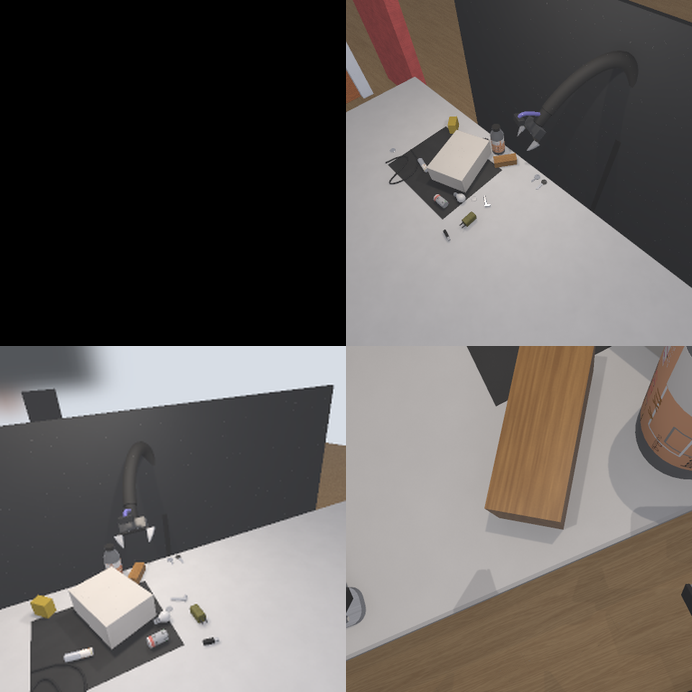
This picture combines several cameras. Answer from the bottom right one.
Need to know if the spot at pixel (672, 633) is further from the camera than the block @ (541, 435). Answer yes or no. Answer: yes
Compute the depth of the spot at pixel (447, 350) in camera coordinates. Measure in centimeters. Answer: 19.9 centimeters
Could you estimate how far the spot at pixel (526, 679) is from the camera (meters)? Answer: 0.757 meters
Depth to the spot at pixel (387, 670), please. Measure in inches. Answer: 32.1 inches
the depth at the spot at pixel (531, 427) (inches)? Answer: 6.0 inches
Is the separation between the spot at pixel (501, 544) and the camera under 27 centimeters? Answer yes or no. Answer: yes
